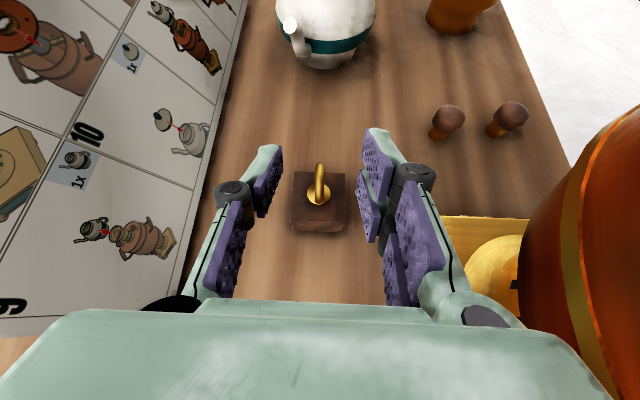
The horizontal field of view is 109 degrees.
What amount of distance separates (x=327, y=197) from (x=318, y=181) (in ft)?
0.108

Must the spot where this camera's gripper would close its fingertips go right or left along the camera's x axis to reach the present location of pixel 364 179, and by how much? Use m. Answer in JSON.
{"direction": "right", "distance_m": 0.026}

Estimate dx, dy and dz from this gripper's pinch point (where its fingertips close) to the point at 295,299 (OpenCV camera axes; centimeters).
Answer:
(-2.1, 9.7, 6.2)

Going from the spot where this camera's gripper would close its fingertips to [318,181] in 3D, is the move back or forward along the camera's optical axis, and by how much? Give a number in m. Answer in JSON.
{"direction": "forward", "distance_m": 0.024}

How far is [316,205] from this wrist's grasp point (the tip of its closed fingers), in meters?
0.059

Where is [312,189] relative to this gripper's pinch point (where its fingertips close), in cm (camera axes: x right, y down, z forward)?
(-0.6, 0.6, 5.6)

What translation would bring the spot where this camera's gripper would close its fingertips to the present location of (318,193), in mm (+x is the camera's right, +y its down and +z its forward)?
(-1, 10, 26)

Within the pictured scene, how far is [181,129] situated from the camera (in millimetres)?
212

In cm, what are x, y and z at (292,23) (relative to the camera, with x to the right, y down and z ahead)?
(-2.4, -15.1, 19.8)

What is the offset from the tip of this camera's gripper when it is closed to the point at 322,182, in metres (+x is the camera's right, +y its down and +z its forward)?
(0.001, 0.002, 0.025)

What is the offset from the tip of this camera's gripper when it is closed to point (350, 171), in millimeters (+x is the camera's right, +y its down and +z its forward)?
(31, -15, 108)

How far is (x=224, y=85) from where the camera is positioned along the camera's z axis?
26.7 centimetres

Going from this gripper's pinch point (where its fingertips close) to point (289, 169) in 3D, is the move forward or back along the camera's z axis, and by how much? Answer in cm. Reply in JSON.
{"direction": "forward", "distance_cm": 10.7}

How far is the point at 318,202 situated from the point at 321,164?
27 mm

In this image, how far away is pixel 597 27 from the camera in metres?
1.526

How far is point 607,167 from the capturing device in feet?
0.219

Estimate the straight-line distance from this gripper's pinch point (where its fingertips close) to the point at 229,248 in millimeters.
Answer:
70

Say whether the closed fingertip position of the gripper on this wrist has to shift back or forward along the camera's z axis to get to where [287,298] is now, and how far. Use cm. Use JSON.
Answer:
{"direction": "forward", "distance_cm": 6.2}

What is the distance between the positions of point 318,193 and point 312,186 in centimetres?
3.3

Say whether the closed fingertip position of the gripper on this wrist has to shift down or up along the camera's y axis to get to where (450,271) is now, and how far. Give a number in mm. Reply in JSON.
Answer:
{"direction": "down", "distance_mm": 31}
